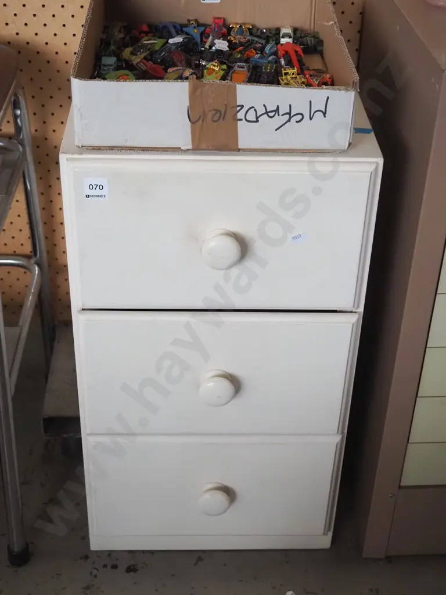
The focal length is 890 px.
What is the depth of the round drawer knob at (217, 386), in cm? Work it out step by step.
Edges: (217, 369), (217, 407)
Physical size ≈ 6.3 cm
Apparent size = 407 − 369 = 38 px
Depth = focal length × physical size ÷ apparent size = 890 × 6.3 ÷ 38 = 147.6 cm
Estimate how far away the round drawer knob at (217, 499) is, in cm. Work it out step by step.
Edges: (215, 483), (215, 516)
Physical size ≈ 6.3 cm
Apparent size = 516 − 483 = 33 px
Depth = focal length × physical size ÷ apparent size = 890 × 6.3 ÷ 33 = 169.9 cm
